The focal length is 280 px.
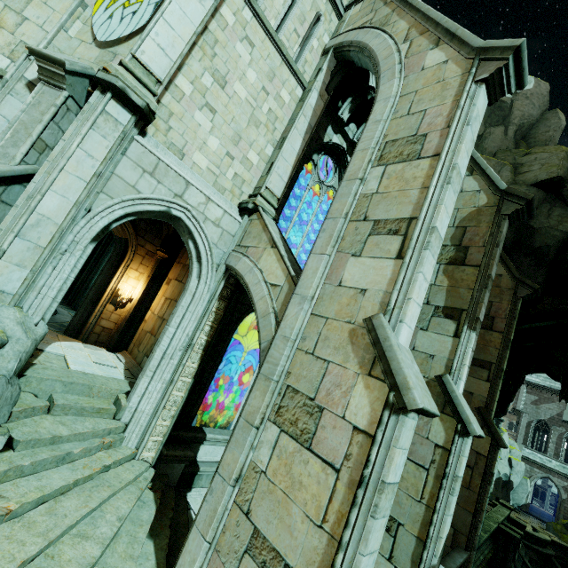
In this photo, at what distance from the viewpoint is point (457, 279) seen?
8039 mm

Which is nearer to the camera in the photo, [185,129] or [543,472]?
[185,129]

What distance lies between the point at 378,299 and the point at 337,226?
1.90m

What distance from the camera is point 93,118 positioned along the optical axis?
5.48 meters

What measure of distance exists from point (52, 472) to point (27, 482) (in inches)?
18.5

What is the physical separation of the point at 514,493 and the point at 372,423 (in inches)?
1884

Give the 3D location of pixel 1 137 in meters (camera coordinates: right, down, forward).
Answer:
(-5.33, -2.77, 5.36)

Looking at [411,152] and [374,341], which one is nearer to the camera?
[374,341]

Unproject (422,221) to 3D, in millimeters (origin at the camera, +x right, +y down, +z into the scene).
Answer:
(2294, -1034, 4691)

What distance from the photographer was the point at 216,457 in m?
9.05

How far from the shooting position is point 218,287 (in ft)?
25.9

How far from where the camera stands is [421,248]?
458cm

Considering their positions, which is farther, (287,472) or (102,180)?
(102,180)

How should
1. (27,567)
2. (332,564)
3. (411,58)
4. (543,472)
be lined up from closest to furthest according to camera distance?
(332,564), (27,567), (411,58), (543,472)

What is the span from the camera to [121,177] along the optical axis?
241 inches

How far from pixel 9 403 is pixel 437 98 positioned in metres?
9.92

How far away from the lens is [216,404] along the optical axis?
12125mm

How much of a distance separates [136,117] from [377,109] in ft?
17.5

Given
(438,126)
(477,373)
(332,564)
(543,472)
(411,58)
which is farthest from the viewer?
(543,472)

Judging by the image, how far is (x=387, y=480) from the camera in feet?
11.6

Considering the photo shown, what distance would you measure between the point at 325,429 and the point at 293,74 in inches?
411

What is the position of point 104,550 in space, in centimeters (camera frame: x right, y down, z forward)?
(-290, 431, 459)

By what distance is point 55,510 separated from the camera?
182 inches
